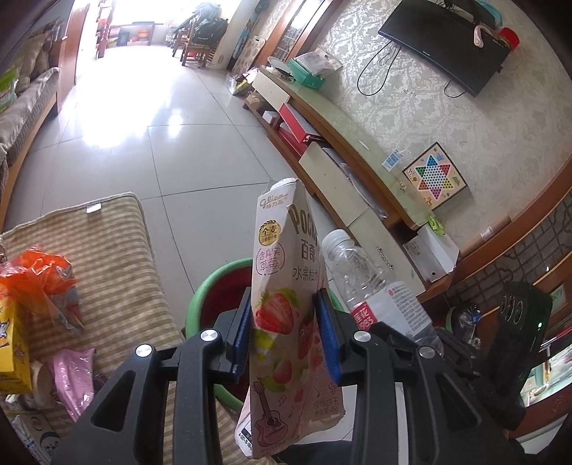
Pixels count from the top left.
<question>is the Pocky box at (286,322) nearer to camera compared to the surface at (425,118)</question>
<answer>yep</answer>
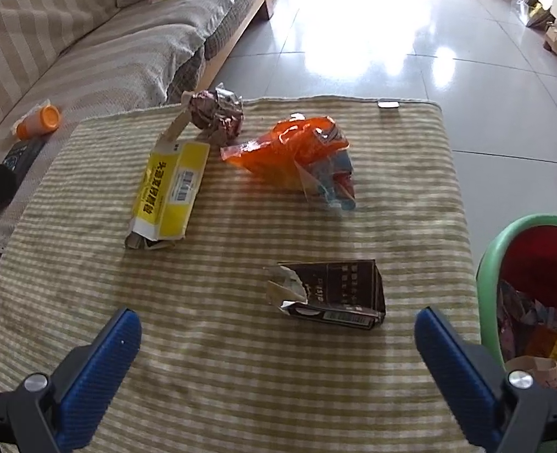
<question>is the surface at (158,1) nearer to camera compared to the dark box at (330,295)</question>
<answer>nope</answer>
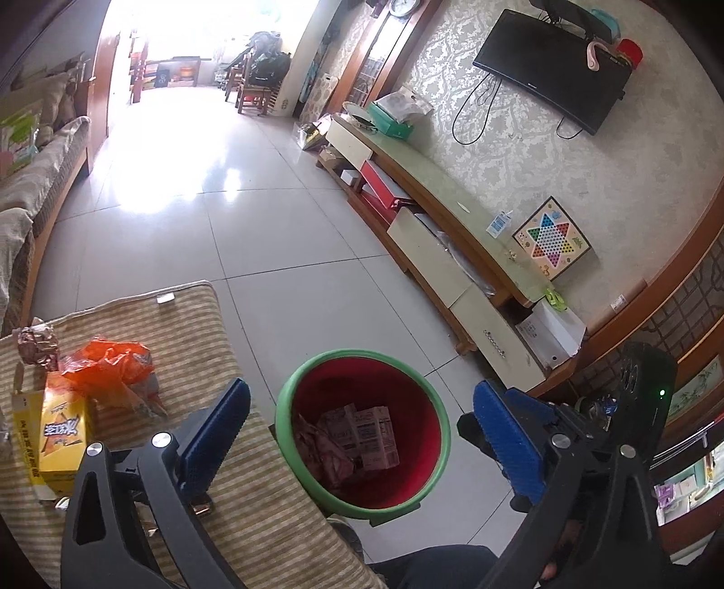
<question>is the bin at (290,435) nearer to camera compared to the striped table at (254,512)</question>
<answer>nope</answer>
